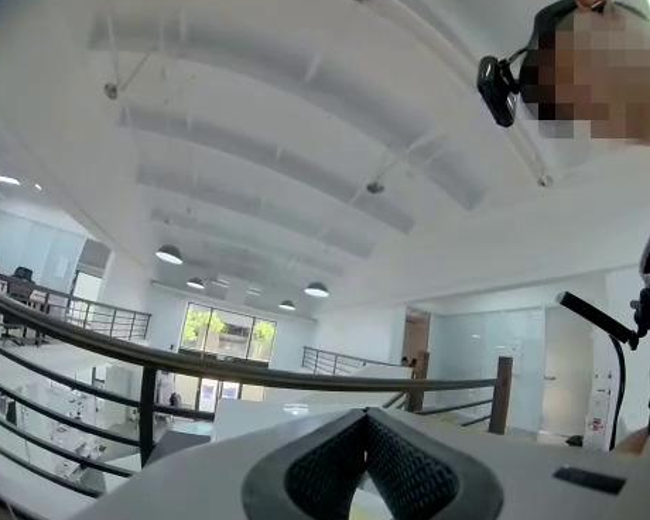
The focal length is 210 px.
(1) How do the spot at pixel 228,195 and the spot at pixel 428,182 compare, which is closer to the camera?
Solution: spot at pixel 428,182
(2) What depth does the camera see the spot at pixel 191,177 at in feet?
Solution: 13.6
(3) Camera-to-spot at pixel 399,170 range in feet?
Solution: 10.0
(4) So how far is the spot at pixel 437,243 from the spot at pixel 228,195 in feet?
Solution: 14.1
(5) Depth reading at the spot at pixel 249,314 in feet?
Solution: 22.2
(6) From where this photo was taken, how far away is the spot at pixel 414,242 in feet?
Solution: 13.4
